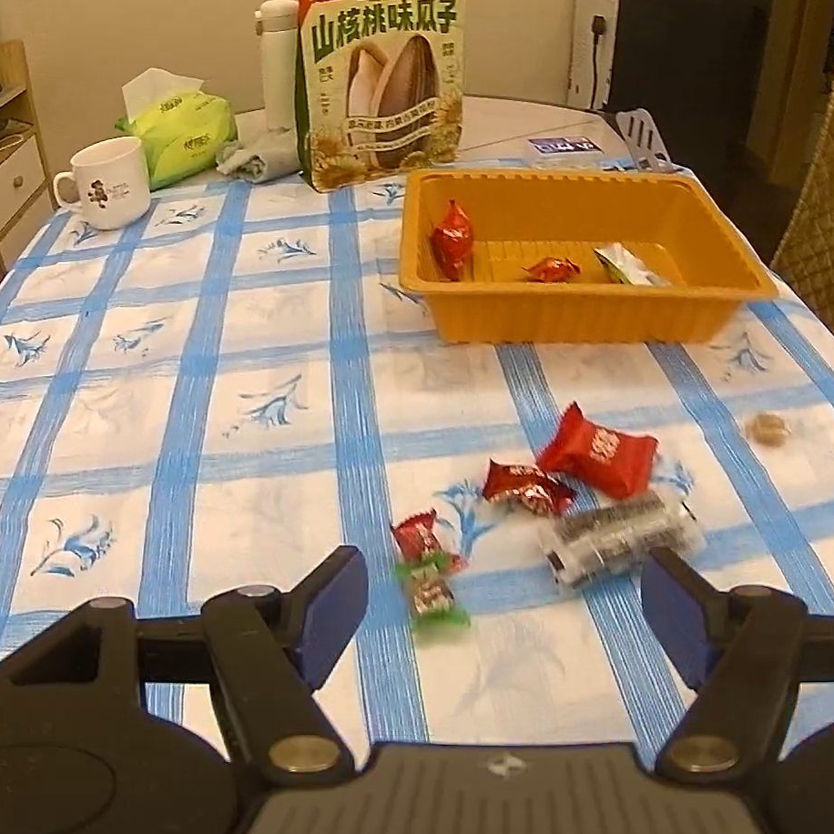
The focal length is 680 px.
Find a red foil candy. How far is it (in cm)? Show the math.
Location: (524, 487)
Edges: (486, 476), (572, 500)
Span in the image = √((572 - 486)² + (500 - 476)²) = 89 px
Real span ≈ 5.2 cm
Distance from the camera = focal length × real span / span in the image = 680 × 5.2 / 89 = 39.7 cm
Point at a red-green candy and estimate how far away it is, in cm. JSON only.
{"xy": [426, 568], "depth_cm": 33.4}
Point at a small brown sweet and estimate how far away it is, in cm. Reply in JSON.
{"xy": [768, 428], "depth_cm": 44.0}
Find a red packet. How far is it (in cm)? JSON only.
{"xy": [451, 238], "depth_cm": 54.7}
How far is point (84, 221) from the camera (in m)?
0.656
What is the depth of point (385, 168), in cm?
73.6
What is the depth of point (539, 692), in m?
0.301
